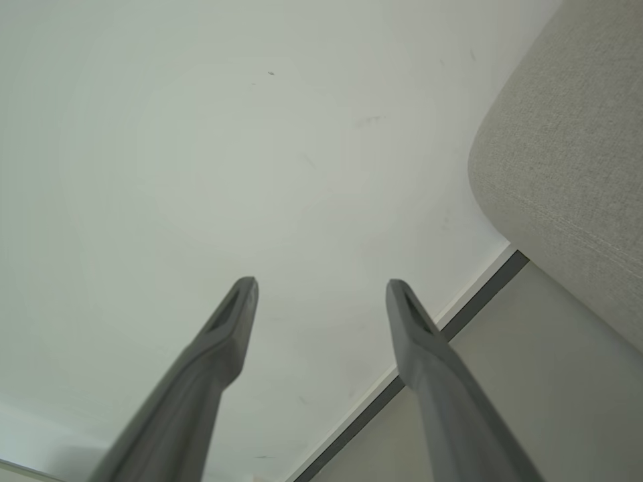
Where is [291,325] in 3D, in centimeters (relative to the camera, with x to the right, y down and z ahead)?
(-6.9, 18.2, 69.6)

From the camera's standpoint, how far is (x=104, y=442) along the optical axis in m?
0.816

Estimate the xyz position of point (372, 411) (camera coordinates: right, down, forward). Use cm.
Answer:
(13.0, 44.3, 81.5)

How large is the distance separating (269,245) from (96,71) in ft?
1.208

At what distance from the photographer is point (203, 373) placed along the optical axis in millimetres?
71

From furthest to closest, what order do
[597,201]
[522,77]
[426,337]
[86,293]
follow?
1. [86,293]
2. [522,77]
3. [597,201]
4. [426,337]

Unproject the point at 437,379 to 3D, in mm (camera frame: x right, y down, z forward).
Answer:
(26, 31, 70)

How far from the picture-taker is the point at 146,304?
667 mm

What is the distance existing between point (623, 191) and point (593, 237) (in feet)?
0.119

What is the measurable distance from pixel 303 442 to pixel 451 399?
968 mm

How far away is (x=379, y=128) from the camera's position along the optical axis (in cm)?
53.6

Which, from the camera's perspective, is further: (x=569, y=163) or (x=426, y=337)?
(x=569, y=163)

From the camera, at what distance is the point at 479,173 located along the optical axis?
1.271 ft

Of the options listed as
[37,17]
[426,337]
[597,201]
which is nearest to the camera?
[426,337]

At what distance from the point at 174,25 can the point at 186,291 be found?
1.465 ft

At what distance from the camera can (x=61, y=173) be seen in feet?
1.806

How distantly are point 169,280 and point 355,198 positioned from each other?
1.303 ft

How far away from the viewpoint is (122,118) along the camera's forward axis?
52.0cm

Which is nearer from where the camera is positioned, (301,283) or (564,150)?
(564,150)

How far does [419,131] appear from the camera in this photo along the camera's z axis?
539 millimetres

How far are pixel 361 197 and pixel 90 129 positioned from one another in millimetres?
448

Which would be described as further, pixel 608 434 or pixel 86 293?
pixel 86 293

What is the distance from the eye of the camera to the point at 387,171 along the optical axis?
0.564 metres
